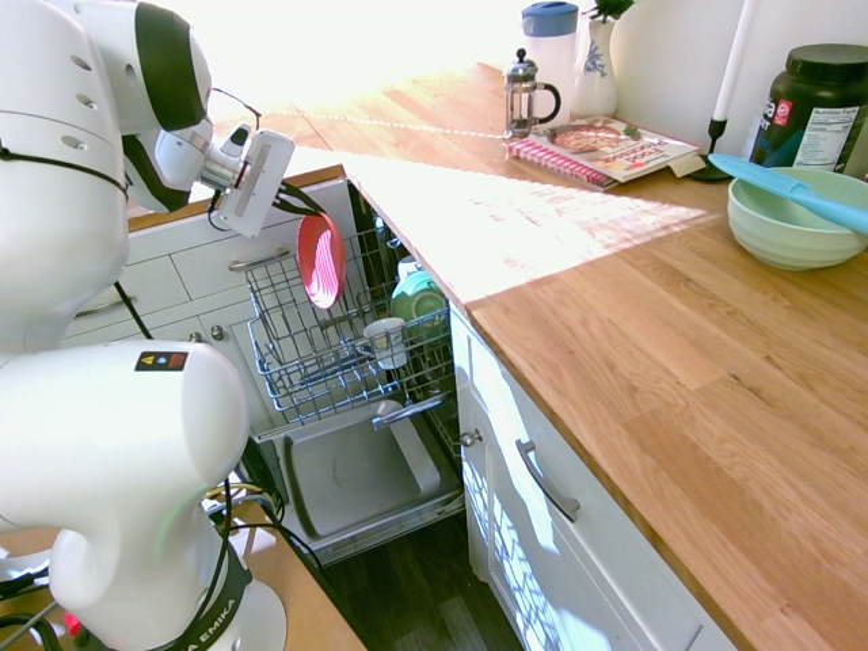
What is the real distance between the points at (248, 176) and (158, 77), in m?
0.531
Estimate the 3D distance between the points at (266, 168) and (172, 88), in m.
0.524
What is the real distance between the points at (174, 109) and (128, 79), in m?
0.043
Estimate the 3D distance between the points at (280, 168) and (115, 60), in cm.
55.2
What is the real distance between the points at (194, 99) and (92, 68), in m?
0.086
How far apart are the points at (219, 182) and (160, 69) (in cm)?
51.0
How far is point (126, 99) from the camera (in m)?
0.449
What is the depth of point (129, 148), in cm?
65.9
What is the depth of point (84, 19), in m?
0.421
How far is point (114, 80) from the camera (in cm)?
43.6
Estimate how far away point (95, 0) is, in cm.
43.2
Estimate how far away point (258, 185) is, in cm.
96.8
